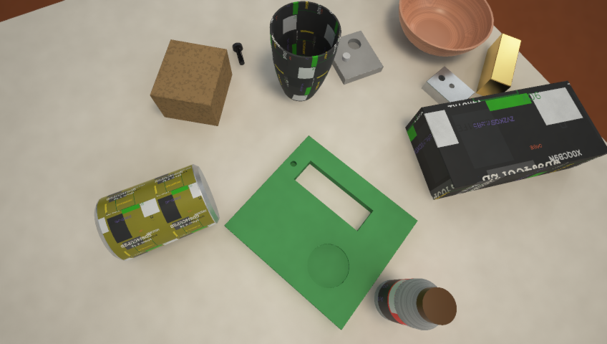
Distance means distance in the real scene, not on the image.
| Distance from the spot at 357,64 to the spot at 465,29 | 20.0 cm |
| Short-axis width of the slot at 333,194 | 3.4 cm |
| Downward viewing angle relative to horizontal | 70 degrees |
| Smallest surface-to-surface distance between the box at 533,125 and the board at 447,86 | 0.6 cm |
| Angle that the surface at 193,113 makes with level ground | 90 degrees |
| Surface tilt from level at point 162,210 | 19 degrees |
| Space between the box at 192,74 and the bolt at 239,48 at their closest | 1.8 cm |
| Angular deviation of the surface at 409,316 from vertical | 24 degrees |
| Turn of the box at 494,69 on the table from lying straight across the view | 67 degrees |
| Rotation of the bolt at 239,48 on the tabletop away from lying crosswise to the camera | 73 degrees |
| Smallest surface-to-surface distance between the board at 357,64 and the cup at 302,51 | 3.4 cm |
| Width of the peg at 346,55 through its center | 1.1 cm |
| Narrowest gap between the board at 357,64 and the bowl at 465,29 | 5.3 cm |
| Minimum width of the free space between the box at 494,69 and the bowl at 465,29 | 2.3 cm |
